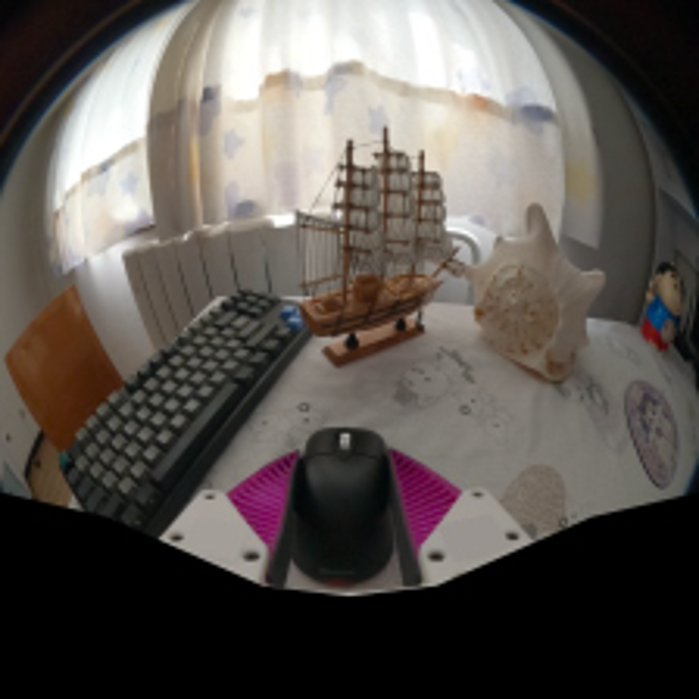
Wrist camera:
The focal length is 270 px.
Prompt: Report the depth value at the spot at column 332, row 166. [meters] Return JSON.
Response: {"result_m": 0.453}

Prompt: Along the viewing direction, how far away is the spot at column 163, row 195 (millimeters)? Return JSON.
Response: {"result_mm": 418}

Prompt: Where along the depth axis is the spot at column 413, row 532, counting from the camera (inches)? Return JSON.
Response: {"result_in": 3.0}

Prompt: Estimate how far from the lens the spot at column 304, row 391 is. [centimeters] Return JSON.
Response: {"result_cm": 26.4}

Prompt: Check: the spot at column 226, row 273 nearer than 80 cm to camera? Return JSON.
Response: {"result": true}

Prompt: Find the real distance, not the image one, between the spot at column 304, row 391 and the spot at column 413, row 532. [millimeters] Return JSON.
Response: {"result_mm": 200}

